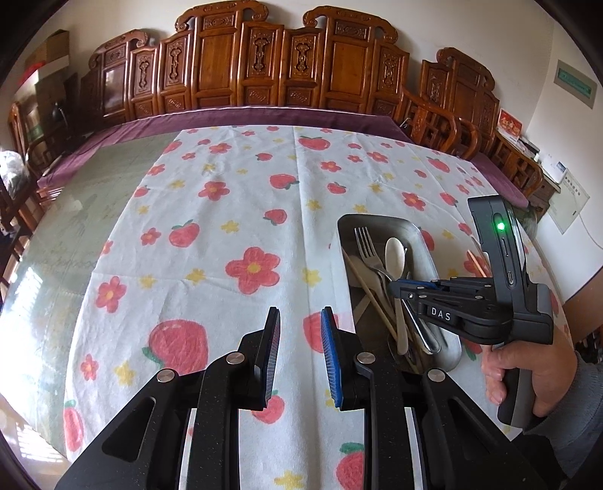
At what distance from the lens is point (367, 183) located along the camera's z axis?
0.438 m

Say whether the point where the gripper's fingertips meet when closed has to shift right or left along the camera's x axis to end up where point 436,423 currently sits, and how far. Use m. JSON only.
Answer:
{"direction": "right", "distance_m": 0.039}

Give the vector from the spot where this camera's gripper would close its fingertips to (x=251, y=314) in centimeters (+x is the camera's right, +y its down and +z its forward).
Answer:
(-5.6, 3.1, 12.5)

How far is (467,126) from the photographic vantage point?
68.1 cm

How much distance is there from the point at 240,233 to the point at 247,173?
0.158 metres

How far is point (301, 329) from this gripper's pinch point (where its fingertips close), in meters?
0.128

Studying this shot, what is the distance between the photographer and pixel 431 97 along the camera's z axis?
3.246ft

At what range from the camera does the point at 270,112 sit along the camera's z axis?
0.943m

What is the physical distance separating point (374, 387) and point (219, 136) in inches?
24.74

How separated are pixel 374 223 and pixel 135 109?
1.515 m

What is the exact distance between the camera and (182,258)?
29.0cm

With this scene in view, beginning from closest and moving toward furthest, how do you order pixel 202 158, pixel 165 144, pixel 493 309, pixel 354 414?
pixel 493 309 < pixel 354 414 < pixel 202 158 < pixel 165 144

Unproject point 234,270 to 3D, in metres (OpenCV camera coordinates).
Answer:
(-0.085, 0.018, 0.288)

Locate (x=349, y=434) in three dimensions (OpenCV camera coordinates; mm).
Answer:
(49, 181, 181)

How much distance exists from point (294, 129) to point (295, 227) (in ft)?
1.261

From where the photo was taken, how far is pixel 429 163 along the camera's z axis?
1.834 ft

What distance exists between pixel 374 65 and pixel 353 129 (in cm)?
50.3

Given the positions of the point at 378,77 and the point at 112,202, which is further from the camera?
the point at 378,77

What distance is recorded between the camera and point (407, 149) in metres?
0.593

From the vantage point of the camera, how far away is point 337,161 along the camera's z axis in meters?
0.479

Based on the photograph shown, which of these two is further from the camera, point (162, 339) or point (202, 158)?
point (202, 158)

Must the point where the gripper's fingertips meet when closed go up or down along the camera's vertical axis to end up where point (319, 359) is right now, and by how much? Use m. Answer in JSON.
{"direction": "down", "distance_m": 0.075}

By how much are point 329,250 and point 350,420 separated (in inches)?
8.25

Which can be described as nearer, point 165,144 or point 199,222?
point 199,222

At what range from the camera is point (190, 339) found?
0.227 m

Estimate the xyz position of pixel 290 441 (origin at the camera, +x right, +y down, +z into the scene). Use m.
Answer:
(-0.011, 0.181, 0.173)

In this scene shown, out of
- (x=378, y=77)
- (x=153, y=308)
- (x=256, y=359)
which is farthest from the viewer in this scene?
(x=378, y=77)
